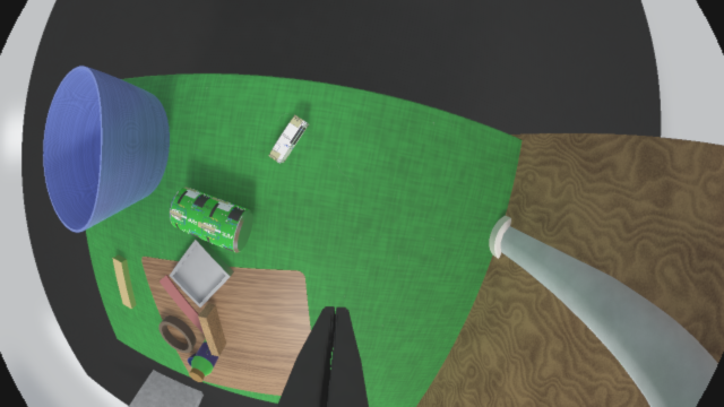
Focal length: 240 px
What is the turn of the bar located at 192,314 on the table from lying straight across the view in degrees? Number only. 58
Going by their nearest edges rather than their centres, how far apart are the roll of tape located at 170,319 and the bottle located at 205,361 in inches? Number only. 1
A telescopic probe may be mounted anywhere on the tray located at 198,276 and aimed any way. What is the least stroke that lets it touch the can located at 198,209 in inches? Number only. 1
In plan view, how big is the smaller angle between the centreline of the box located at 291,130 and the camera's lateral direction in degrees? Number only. 55
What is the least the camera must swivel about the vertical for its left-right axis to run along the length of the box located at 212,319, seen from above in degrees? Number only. 86
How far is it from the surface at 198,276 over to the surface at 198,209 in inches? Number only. 6
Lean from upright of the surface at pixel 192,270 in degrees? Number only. 90
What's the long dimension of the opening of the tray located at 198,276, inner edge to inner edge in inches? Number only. 4
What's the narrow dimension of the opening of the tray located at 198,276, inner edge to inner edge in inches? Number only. 3
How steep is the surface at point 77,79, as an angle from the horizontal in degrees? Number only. 86
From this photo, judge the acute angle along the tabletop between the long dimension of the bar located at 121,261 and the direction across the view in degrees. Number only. 77
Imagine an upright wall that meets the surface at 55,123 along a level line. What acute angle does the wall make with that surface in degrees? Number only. 4
